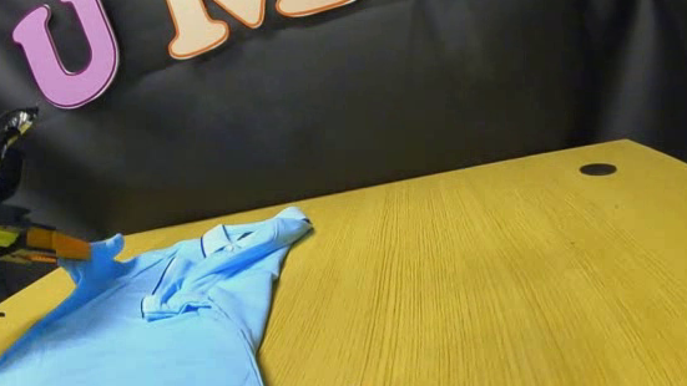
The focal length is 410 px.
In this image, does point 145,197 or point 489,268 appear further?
point 145,197

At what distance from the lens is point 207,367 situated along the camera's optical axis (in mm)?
259

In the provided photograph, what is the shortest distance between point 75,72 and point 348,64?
54.9cm

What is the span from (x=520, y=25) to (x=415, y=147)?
31.9cm

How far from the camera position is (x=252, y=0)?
2.002 feet

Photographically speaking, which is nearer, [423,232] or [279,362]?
[279,362]

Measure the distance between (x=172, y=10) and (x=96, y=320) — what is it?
0.611m

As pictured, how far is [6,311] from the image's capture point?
47.0 centimetres

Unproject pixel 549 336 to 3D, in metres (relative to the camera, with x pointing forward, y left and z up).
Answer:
(0.230, -0.147, -0.102)

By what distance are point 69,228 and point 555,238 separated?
3.156 ft

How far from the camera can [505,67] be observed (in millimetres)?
607

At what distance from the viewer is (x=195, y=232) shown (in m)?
0.680

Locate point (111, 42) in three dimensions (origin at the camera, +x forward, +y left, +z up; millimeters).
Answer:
(631, 425, 350)

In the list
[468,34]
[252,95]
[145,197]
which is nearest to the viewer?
[468,34]

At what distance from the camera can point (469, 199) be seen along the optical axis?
51.8 centimetres

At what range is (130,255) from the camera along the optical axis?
61.6 cm

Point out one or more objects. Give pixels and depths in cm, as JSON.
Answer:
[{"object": "wooden bench", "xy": [545, 294], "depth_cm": 27.8}]

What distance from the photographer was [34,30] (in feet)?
2.031
